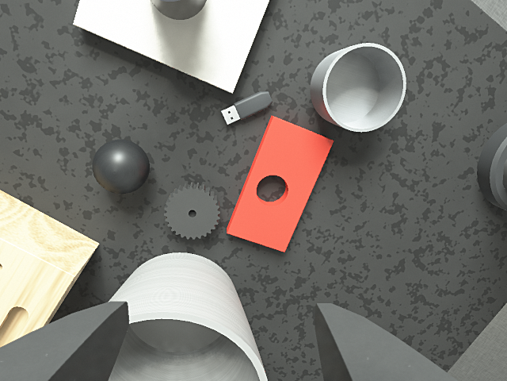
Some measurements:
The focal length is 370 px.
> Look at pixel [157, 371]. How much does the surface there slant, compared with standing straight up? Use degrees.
9
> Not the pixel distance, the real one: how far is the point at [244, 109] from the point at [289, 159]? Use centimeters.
5.6
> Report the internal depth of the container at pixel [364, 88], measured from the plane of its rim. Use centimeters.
4.0
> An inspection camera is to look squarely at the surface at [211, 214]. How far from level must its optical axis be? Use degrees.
90
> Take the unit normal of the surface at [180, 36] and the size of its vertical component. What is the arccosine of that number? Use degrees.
0
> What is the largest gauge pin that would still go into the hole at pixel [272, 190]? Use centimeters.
2.8
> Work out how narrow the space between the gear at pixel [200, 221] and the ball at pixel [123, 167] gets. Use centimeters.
2.4
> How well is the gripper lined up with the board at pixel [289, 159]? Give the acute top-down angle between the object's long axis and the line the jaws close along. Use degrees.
69
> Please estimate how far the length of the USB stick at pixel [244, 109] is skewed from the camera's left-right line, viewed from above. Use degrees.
24
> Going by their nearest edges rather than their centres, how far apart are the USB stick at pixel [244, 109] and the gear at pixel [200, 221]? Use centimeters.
5.6
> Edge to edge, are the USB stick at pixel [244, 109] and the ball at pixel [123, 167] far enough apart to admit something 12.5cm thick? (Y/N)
N
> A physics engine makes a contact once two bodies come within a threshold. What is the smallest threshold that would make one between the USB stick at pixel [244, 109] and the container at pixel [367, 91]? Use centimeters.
3.3
